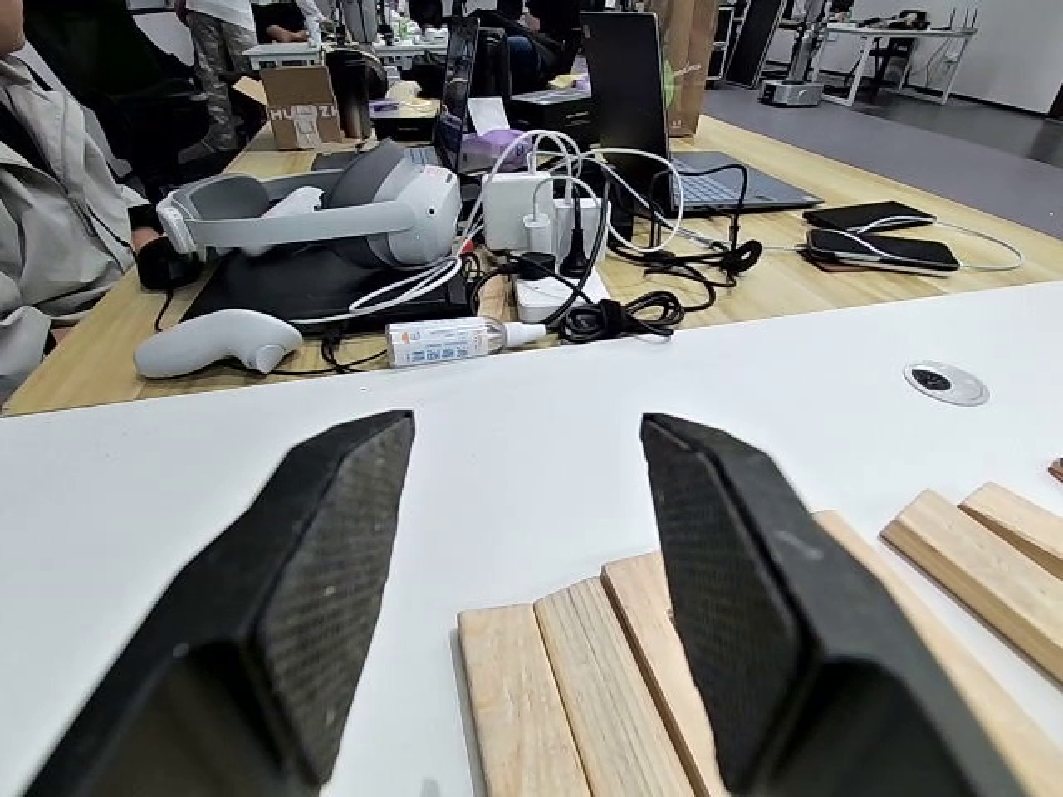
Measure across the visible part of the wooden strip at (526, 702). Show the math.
True size ≈ 3.5 cm
Endpoints: (474, 714), (559, 696)
Size in pixels = √((559 − 474)² + (714 − 696)²) = 87 px
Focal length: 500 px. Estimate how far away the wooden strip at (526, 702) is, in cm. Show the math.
Depth = focal length × true size / size in pixels = 500 × 3.5 / 87 = 20.1 cm
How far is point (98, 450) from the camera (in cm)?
35.1
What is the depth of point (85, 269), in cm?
69.5
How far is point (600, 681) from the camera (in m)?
0.21
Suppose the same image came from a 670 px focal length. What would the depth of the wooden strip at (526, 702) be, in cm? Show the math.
Depth = focal length × true size / size in pixels = 670 × 3.5 / 87 = 27.0 cm
